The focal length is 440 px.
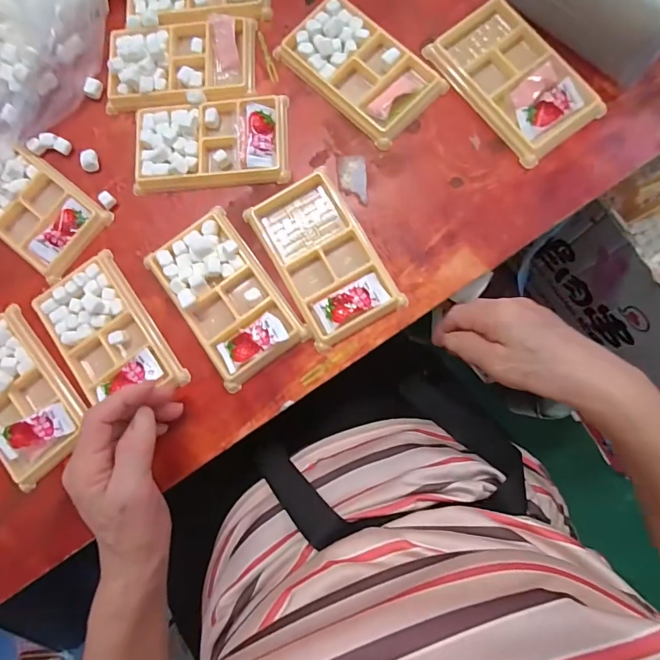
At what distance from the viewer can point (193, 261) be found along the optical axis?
36.8 centimetres

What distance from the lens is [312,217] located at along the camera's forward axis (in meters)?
0.376

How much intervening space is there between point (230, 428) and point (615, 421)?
0.888ft

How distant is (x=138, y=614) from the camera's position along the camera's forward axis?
0.298 meters

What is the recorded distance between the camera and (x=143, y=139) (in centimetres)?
38.7

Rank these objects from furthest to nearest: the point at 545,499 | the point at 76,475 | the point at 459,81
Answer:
the point at 459,81, the point at 545,499, the point at 76,475

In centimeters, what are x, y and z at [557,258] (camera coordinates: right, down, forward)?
(31.1, -9.7, 60.2)

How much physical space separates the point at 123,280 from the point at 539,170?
357 millimetres

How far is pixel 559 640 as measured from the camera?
0.528ft

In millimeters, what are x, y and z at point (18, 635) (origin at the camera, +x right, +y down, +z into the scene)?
(-341, 335, 484)

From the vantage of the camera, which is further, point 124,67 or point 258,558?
point 124,67

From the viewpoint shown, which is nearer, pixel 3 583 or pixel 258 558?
pixel 258 558

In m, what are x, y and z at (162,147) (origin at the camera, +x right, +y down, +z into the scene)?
(-0.145, -0.158, 0.382)

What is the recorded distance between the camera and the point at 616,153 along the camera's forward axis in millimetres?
357

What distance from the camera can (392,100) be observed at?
0.370 m

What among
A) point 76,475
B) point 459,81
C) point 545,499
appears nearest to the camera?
point 76,475

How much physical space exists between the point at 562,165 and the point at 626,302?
0.252m

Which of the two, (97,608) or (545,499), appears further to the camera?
(545,499)

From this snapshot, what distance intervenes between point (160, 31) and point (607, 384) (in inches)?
18.28

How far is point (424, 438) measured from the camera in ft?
1.139

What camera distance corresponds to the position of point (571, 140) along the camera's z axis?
360 millimetres

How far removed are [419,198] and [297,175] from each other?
0.106 metres

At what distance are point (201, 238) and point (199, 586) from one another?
0.934 ft
